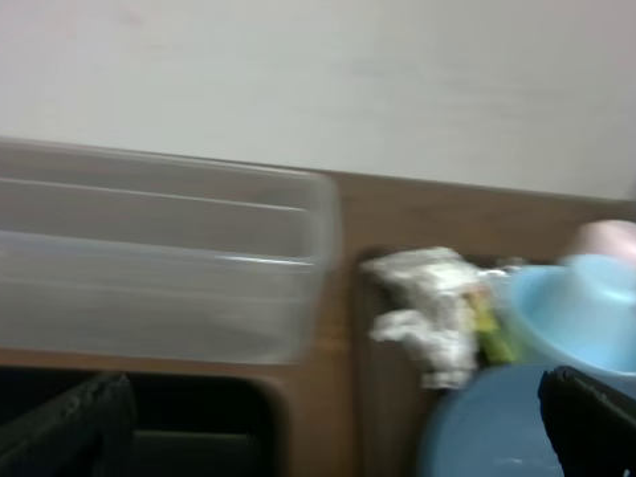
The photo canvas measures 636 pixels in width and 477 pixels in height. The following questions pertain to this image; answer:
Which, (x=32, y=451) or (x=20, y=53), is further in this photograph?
(x=20, y=53)

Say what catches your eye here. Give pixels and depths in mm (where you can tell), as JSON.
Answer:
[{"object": "light-blue bowl", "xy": [590, 319], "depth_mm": 283}, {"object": "clear tub", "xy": [106, 266]}, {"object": "paper", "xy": [431, 312], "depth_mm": 322}]

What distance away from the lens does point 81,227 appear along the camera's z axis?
1.220 ft

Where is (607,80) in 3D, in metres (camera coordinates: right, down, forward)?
(0.386, -0.211, 0.554)

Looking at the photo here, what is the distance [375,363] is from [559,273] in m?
0.151

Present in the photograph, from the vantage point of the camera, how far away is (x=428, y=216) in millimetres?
537

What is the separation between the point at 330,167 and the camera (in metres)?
0.614

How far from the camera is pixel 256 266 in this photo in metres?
0.248

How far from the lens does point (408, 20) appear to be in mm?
515

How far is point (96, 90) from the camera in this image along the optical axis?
553mm

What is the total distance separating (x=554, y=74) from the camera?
54.9cm

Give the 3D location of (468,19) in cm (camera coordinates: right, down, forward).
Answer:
(18.4, -26.7, 51.5)

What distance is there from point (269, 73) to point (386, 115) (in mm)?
162

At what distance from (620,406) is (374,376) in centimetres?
24.4

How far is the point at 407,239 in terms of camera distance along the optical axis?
0.484m

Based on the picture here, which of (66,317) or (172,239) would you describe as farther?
(172,239)

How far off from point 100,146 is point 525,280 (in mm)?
547

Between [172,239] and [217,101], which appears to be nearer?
[172,239]
